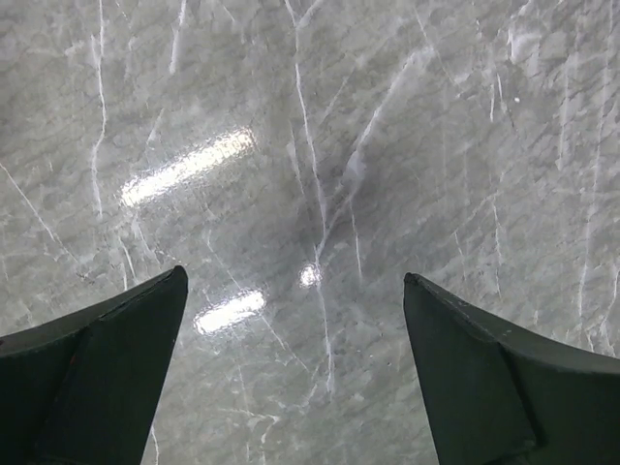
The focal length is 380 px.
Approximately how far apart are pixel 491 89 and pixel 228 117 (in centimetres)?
17.8

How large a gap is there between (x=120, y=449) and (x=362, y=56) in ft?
0.790

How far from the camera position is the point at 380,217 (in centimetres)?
26.4

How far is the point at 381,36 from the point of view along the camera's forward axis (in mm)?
243

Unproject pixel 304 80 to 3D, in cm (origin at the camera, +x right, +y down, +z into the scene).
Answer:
(-0.3, -9.9, 24.4)

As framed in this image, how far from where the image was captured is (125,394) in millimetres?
101

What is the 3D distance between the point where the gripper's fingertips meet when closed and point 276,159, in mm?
123

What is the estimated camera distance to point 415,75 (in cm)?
24.9

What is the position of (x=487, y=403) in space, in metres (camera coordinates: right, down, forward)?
(0.038, 0.036, 0.079)

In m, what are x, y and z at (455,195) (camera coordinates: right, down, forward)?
(0.104, -0.028, 0.266)

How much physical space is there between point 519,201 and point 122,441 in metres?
0.276

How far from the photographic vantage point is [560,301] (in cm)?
28.8

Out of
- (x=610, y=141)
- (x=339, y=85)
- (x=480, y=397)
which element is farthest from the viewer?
(x=610, y=141)

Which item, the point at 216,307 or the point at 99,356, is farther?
the point at 216,307

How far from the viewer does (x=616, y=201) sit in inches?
10.95

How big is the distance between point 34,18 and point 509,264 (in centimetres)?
35.1

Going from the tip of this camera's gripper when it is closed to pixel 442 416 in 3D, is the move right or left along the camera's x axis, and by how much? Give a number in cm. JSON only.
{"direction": "right", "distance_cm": 4.4}

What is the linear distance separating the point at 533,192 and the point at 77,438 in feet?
0.964

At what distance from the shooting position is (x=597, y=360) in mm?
70

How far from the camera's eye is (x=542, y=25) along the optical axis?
252 mm

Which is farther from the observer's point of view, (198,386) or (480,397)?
(198,386)

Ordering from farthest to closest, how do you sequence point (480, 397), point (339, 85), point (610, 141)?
1. point (610, 141)
2. point (339, 85)
3. point (480, 397)

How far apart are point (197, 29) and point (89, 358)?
215mm

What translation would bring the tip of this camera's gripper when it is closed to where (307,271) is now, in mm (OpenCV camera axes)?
(5, 8, 116)

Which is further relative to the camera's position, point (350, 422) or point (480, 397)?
point (350, 422)

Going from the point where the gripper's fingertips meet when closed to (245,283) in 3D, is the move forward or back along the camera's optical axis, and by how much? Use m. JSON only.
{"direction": "forward", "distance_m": 0.114}

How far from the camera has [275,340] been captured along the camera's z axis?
0.892ft
